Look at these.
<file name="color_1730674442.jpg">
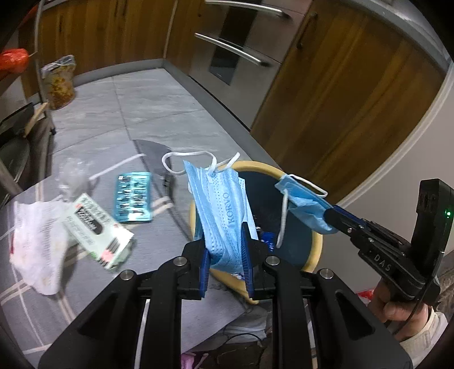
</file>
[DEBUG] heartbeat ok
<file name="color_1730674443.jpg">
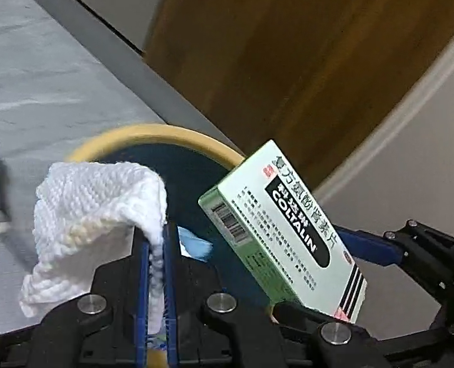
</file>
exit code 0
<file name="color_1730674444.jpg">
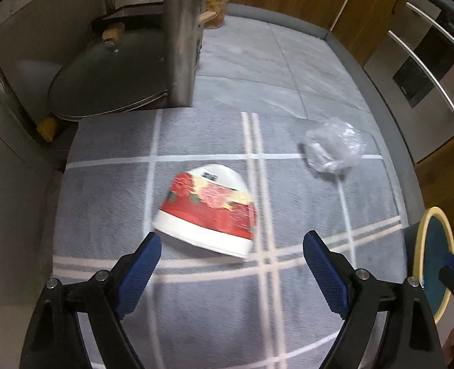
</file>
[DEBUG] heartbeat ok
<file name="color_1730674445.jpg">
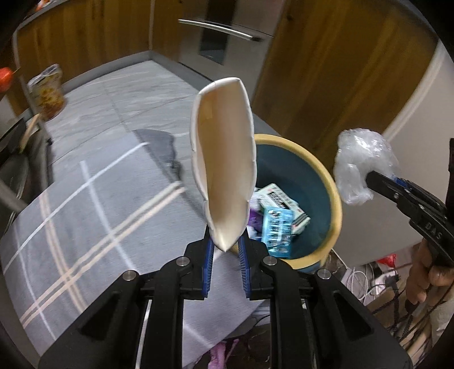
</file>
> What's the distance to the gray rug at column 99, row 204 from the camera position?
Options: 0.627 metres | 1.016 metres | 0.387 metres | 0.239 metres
0.239 metres
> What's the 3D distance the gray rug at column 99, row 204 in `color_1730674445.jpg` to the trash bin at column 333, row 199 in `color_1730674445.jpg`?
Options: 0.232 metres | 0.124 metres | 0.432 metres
0.432 metres
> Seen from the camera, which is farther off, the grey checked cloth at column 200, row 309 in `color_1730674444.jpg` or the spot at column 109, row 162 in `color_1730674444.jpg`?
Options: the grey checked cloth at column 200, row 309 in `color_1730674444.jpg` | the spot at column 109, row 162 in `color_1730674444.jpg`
the spot at column 109, row 162 in `color_1730674444.jpg`
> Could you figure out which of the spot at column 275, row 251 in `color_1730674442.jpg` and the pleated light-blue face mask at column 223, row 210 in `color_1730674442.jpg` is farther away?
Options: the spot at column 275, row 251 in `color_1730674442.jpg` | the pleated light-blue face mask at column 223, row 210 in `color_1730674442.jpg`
the spot at column 275, row 251 in `color_1730674442.jpg`
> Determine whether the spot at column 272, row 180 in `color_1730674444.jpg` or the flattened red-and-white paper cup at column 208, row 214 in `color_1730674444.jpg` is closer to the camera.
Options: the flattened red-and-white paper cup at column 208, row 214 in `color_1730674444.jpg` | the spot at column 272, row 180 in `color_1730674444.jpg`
the flattened red-and-white paper cup at column 208, row 214 in `color_1730674444.jpg`
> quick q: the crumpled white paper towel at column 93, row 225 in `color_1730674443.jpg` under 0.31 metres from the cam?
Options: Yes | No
Yes
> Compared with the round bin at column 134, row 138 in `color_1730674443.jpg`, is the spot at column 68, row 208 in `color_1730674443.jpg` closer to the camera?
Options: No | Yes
Yes
